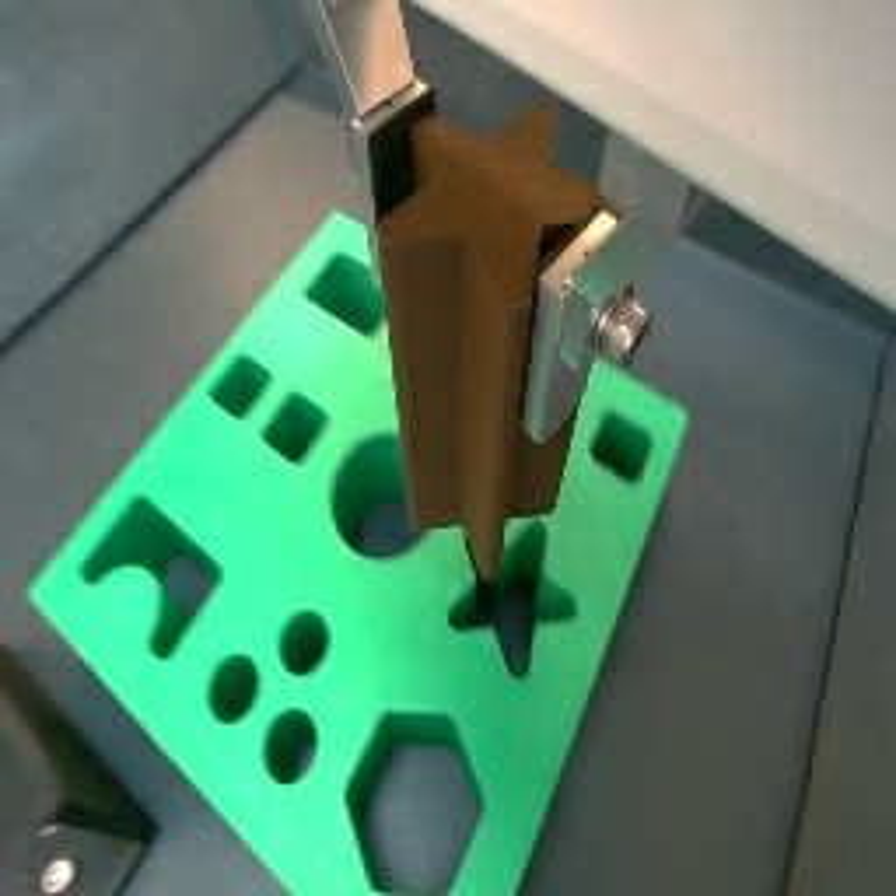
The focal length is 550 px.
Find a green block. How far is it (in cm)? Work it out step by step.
Position in the image: (225, 593)
Edge pixels: (141, 454), (583, 703)
Size in pixels = sqrt((583 - 141)^2 + (703 - 454)^2) = 507 px
Actual size ≈ 22.9 cm
Distance = focal length * actual size / size in pixels = 550 * 22.9 / 507 = 24.8 cm
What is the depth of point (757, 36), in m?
0.060
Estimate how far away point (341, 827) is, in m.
0.203
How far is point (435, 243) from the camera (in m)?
0.120
